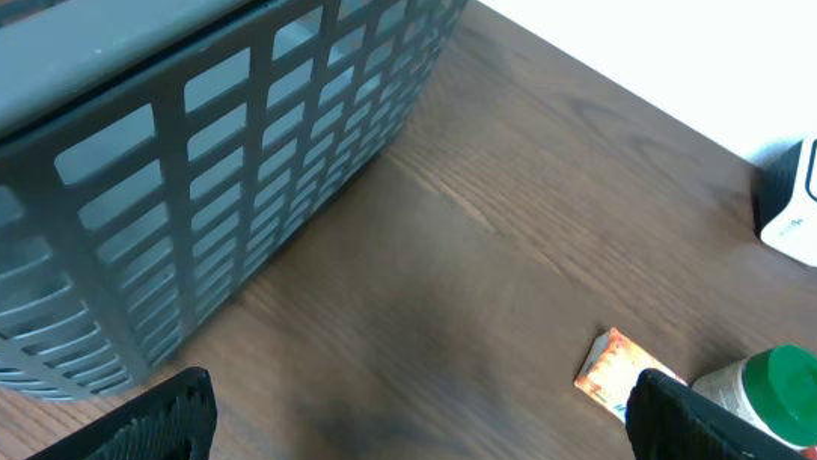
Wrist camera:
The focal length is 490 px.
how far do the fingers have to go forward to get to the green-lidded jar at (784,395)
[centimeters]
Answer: It's 17.2 centimeters.
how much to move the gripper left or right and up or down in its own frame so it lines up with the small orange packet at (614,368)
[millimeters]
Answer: Move the gripper 145 millimeters to the right and 185 millimeters down.
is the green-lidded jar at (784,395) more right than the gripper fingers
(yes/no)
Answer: yes
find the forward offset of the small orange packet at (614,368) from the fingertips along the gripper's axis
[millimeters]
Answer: 207 millimeters along the approach axis.
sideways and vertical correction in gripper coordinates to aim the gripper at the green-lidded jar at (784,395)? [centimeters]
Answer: The in-plane displacement from the gripper axis to the green-lidded jar at (784,395) amounts to 24.7 centimeters to the right and 17.7 centimeters down.
